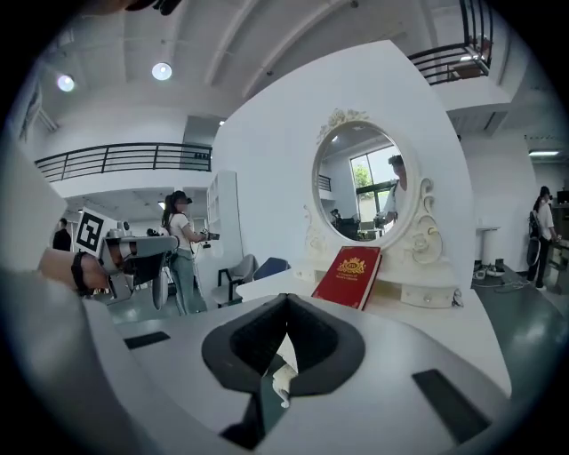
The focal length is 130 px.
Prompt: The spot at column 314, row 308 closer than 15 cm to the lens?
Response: Yes.

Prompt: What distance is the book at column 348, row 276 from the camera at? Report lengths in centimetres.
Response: Measured from the camera, the book at column 348, row 276 is 42.0 cm away.

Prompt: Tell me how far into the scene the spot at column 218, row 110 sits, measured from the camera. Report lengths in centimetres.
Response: The spot at column 218, row 110 lies at roughly 341.6 cm from the camera.

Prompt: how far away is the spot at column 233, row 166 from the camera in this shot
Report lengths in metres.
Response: Measured from the camera, the spot at column 233, row 166 is 1.840 m away.

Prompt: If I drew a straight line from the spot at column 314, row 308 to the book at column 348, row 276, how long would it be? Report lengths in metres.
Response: A string stretched from the spot at column 314, row 308 to the book at column 348, row 276 would measure 0.406 m.

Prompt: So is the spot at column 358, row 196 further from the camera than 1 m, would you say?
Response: No.

